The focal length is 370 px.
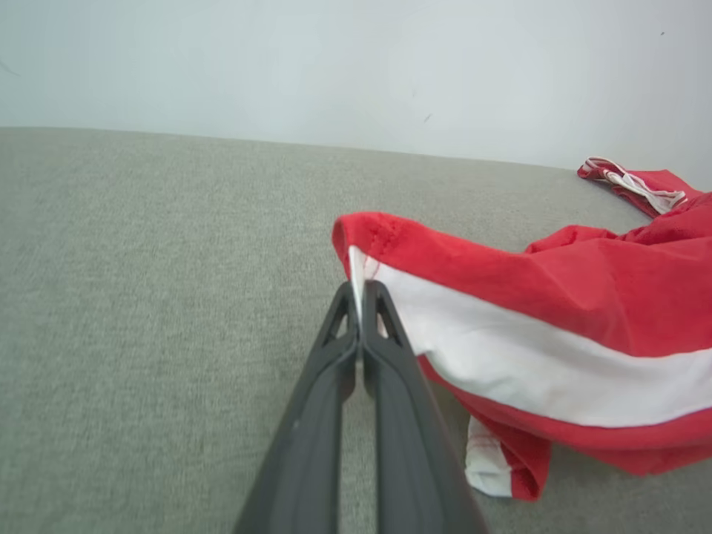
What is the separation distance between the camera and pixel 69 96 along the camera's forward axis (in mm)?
420

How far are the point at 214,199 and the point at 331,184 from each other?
9.8 cm

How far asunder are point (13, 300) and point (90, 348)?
5.4 centimetres

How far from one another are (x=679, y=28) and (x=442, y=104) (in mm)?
417

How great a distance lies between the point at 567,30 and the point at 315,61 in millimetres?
380

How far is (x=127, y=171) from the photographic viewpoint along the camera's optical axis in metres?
0.27

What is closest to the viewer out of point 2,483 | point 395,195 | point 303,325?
point 2,483

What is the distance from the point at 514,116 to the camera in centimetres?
59.0

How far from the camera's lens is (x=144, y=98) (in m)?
0.44

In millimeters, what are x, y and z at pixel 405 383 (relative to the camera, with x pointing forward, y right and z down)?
(71, 10, 23)

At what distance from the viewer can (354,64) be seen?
0.48 m

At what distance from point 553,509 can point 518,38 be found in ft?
1.91

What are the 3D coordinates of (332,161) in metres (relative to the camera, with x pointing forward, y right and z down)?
(0.353, -0.023, -0.104)

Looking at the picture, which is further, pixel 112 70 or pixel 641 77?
pixel 641 77

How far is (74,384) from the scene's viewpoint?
15.0cm

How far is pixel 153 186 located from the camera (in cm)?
26.1

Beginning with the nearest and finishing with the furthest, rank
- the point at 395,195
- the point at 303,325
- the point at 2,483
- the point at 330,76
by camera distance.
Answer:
the point at 2,483 < the point at 303,325 < the point at 395,195 < the point at 330,76

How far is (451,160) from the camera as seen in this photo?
426mm

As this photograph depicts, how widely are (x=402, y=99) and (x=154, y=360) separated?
1.614 ft

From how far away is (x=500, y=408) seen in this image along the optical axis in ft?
0.43

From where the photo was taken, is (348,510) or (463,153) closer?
(348,510)

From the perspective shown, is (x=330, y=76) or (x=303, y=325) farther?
(x=330, y=76)

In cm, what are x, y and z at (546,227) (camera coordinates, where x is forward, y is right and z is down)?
(32.7, 17.2, -3.6)
